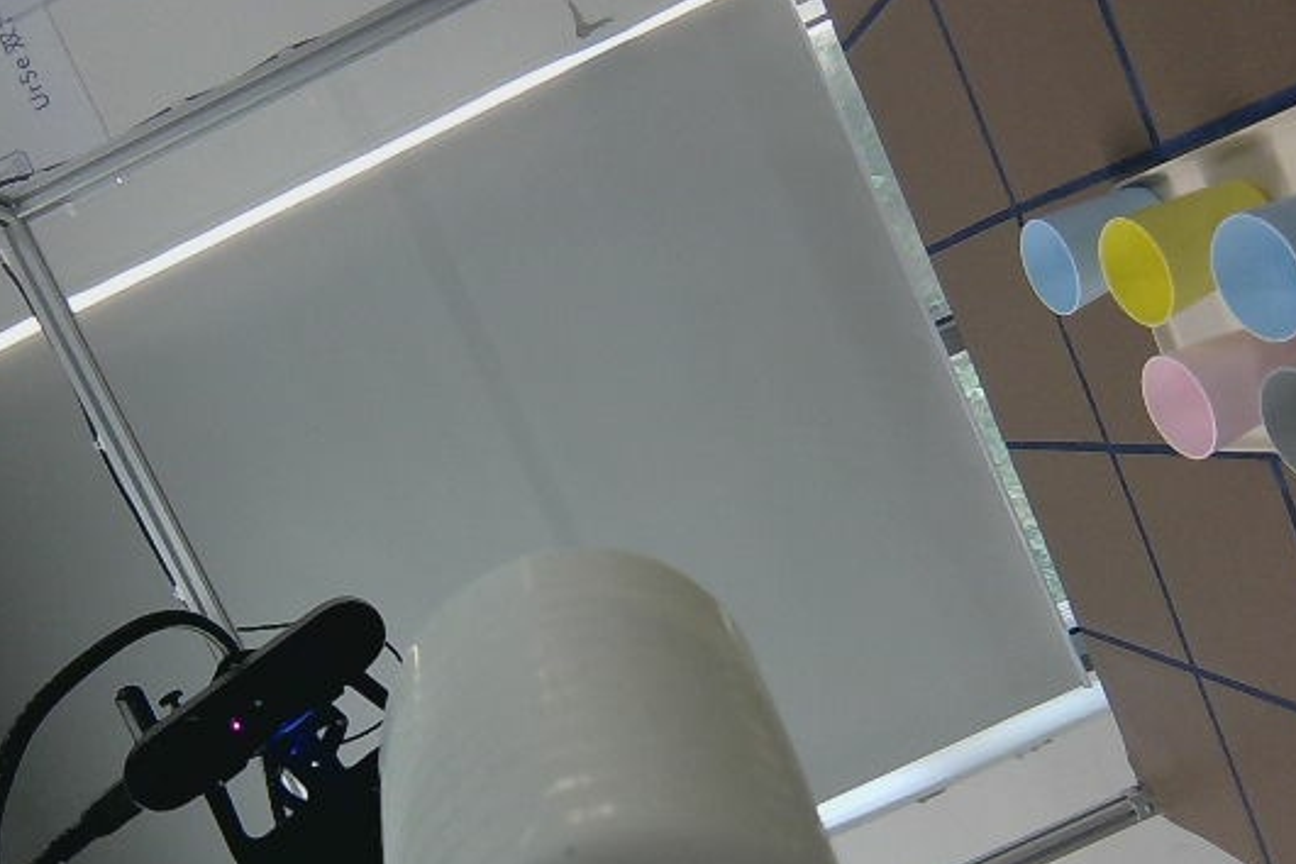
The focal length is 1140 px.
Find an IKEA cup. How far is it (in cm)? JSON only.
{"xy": [1155, 255], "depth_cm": 71.5}
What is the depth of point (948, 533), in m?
2.318
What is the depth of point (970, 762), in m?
2.380
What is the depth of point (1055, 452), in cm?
118.1
